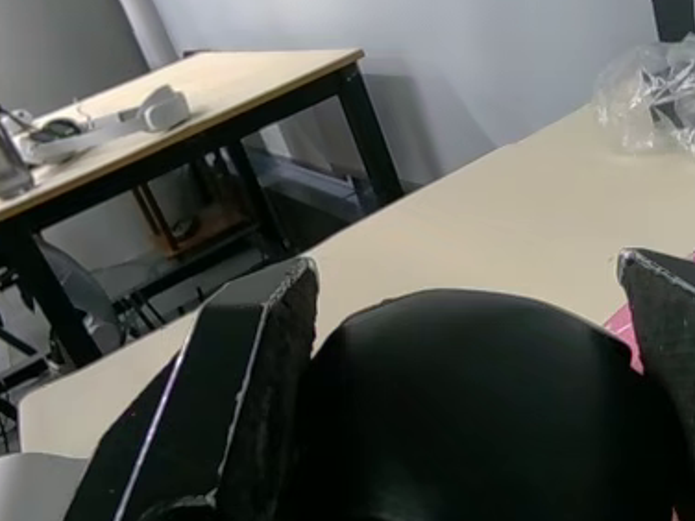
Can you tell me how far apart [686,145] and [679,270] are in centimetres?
64.5

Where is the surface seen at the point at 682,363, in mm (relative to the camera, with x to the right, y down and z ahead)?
(36, 11, 76)

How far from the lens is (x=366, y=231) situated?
30.41 inches

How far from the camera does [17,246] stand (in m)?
1.25

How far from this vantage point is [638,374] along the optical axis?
3.27 inches

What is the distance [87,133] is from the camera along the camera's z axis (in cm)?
138.6

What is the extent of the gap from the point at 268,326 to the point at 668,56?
0.73m

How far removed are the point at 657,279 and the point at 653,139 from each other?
66.9 cm

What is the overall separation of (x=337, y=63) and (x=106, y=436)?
1.43 metres

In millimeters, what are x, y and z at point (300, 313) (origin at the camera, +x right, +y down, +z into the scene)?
(-5, 6, 87)

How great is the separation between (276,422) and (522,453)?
0.079ft

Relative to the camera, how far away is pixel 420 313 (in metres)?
0.09

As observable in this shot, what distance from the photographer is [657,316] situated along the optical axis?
0.08 meters

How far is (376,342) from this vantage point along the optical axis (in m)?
0.08

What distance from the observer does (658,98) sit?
68.1 centimetres

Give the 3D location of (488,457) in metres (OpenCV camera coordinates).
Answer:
(0.013, 0.019, 0.069)

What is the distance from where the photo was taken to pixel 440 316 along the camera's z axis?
0.09m
